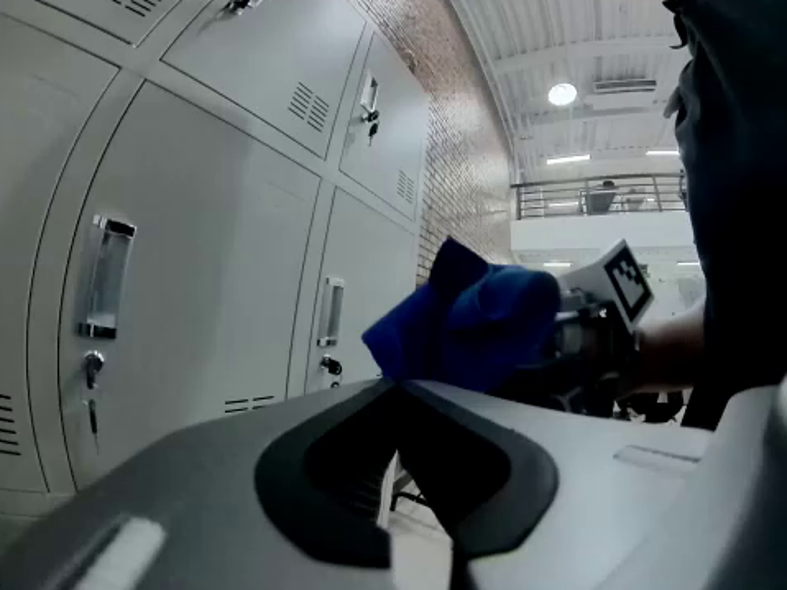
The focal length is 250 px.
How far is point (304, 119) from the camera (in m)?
0.33
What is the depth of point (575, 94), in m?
3.49
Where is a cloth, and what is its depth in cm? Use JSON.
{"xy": [478, 321], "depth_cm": 13.0}
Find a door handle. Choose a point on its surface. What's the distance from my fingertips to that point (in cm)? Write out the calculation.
Where the fingertips would meet: pixel (413, 376), depth ≈ 11.0 cm
Door handle: pixel (332, 286), depth ≈ 38.1 cm
Ahead = object depth - fingertip depth = 38.1 - 11.0 = 27.1 cm
Right of the fingertips ≈ -10.8 cm
Down from the fingertips ≈ -1.5 cm
Straight-line distance = sqrt(ahead^2 + right^2 + down^2) = sqrt(27.1^2 + (-10.8)^2 + (-1.5)^2) = 29.2 cm
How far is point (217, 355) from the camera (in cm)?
23.1
